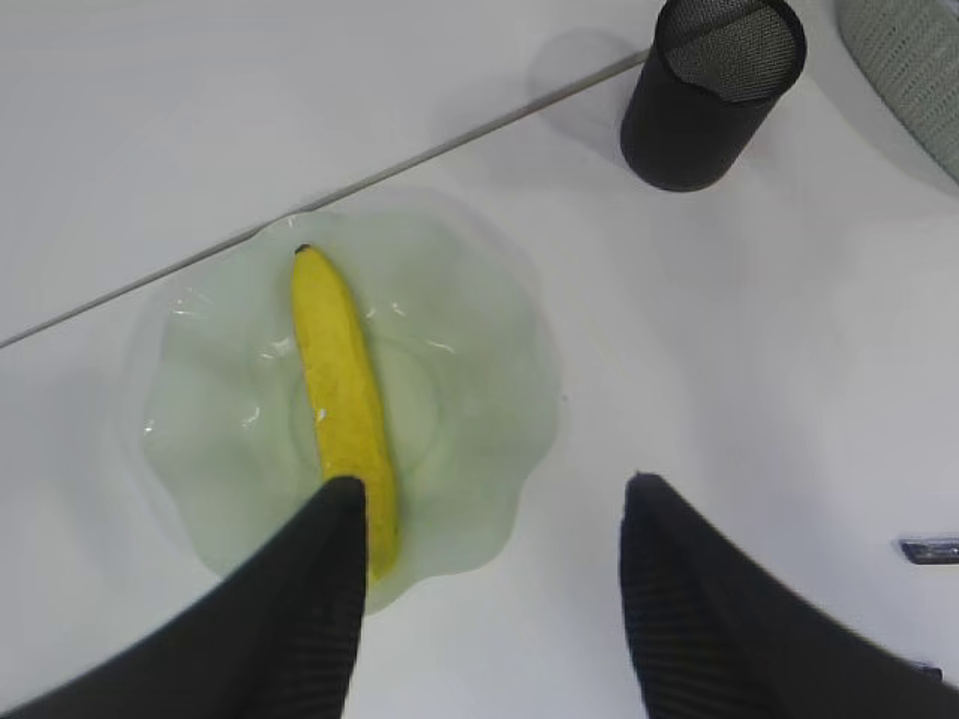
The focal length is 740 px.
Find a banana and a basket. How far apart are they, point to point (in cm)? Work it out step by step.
Banana: pixel (340, 382), depth: about 40.9 cm
Basket: pixel (904, 41), depth: about 46.8 cm
Gap in the image plane: about 40.3 cm
Depth gap = 46.8 - 40.9 = 5.9 cm
Total distance = sqrt(gap in the image plane^2 + depth gap^2) = sqrt(40.3^2 + 5.9^2) = 40.7 cm
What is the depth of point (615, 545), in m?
0.432
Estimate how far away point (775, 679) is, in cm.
6.6
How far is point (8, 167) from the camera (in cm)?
48.7
